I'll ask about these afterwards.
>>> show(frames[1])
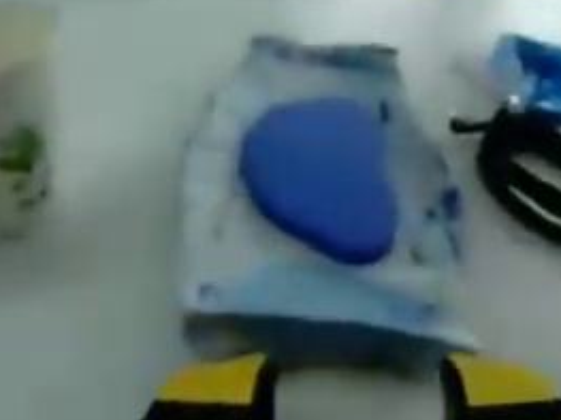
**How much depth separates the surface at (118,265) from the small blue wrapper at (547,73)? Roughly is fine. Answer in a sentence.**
The small blue wrapper at (547,73) sits deeper in the scene than the surface at (118,265), by 0.15 m.

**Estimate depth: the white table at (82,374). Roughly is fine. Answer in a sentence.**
Judging by eye, the white table at (82,374) is 0.14 m from the camera.

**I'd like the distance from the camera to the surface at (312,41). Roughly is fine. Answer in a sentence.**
Looking through the camera, the surface at (312,41) is about 0.33 m away.

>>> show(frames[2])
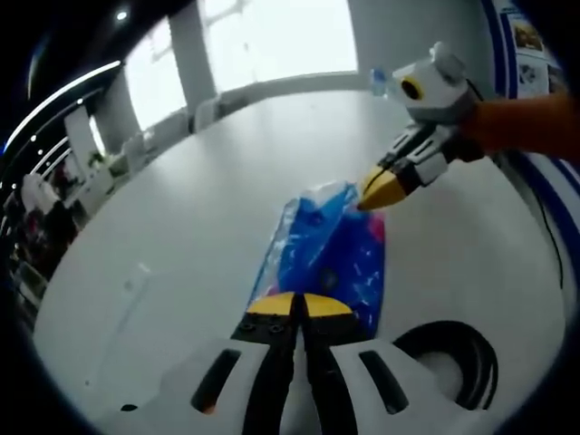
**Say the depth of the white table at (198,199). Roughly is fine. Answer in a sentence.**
Looking through the camera, the white table at (198,199) is about 0.30 m away.

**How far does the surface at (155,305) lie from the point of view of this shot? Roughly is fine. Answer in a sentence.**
The distance from the camera to the surface at (155,305) is 0.15 m.

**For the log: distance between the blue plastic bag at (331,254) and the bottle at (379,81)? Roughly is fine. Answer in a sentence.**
The bottle at (379,81) lies at a distance from the blue plastic bag at (331,254) of about 1.24 m.

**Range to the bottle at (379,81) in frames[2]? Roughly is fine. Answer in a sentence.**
The camera's distance to the bottle at (379,81) in frames[2] comes out to 0.92 m.

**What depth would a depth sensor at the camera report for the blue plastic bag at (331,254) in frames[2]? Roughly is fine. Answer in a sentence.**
The z-distance from the camera to the blue plastic bag at (331,254) in frames[2] is 0.15 m.

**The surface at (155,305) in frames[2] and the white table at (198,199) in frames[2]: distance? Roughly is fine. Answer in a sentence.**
Measured point to point, the surface at (155,305) in frames[2] and the white table at (198,199) in frames[2] are 0.20 m apart.

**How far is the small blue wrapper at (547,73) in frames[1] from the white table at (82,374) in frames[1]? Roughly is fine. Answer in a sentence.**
A string stretched from the small blue wrapper at (547,73) in frames[1] to the white table at (82,374) in frames[1] would measure 0.39 m.

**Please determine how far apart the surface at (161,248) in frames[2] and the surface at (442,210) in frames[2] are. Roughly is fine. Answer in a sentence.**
Measured in 3D, the distance from the surface at (161,248) in frames[2] to the surface at (442,210) in frames[2] is 0.39 m.

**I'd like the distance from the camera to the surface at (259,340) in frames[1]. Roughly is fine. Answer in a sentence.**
The surface at (259,340) in frames[1] appears at a camera distance of 0.15 m.

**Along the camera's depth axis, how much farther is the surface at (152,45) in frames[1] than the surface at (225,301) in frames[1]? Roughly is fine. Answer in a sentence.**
From the viewpoint, the surface at (152,45) in frames[1] is farther than the surface at (225,301) in frames[1] by approximately 0.15 m.

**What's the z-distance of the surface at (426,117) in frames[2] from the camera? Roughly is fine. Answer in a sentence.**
Relative to the camera, the surface at (426,117) in frames[2] sits at a depth of 0.15 m.

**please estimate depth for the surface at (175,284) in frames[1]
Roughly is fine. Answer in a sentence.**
The surface at (175,284) in frames[1] has a depth from the camera of 0.17 m.

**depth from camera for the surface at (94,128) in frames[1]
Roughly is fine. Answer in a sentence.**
From where the picture was taken, the surface at (94,128) in frames[1] is about 0.22 m away.

